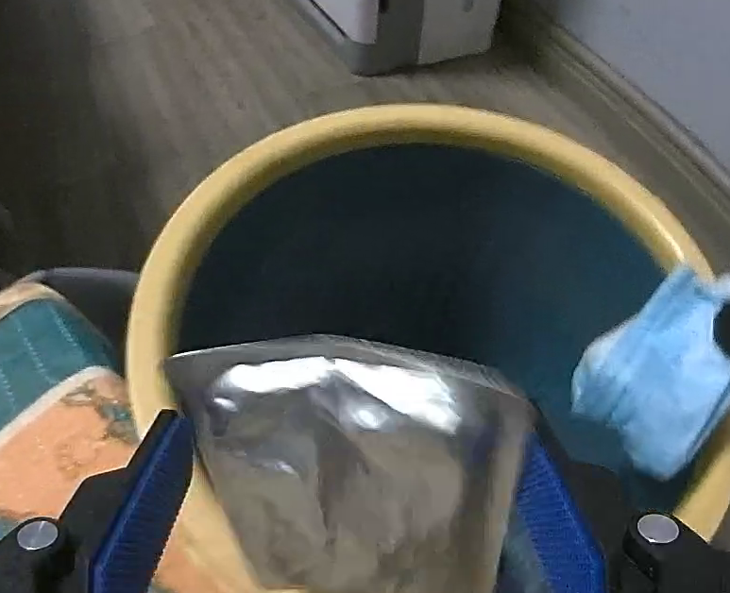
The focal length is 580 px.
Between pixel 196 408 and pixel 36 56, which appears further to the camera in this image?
pixel 36 56

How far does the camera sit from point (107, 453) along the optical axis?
20.7 centimetres

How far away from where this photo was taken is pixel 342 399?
0.116 m

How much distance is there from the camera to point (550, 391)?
38.1cm

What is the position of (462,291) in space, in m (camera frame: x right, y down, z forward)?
(0.065, -0.003, 0.384)

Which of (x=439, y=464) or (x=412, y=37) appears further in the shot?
(x=412, y=37)

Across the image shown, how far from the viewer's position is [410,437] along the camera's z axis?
0.113 metres

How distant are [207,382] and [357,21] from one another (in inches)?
27.22

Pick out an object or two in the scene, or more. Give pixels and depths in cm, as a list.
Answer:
- crinkled silver foil pack (361,479): 11.1 cm
- bin (200,214): 24.4 cm

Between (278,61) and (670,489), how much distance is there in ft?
2.431

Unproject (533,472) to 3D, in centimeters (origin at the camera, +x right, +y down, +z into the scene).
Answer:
(3.1, 3.3, 10.1)

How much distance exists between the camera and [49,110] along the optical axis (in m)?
0.689

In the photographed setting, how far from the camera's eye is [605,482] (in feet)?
0.291

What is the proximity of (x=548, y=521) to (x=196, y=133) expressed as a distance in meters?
0.670

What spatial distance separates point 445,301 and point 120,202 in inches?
15.77

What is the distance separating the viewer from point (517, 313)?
1.229 feet

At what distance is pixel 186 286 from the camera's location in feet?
0.752

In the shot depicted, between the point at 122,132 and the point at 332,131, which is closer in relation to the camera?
the point at 332,131
